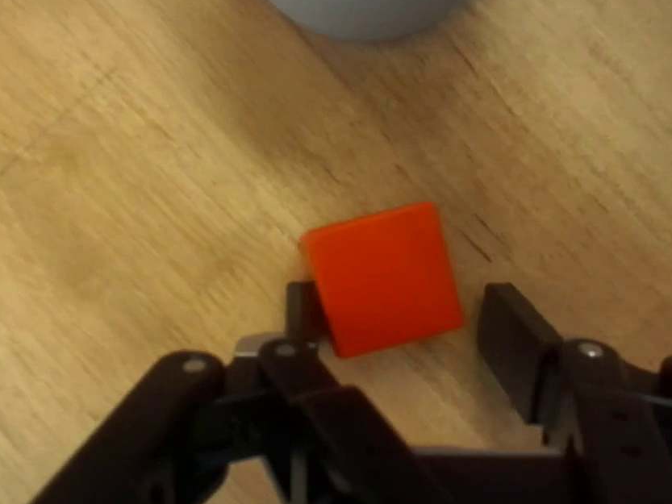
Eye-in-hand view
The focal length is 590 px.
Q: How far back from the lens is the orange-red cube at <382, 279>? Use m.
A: 0.142 m
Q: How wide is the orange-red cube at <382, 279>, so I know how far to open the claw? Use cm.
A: 3.4 cm
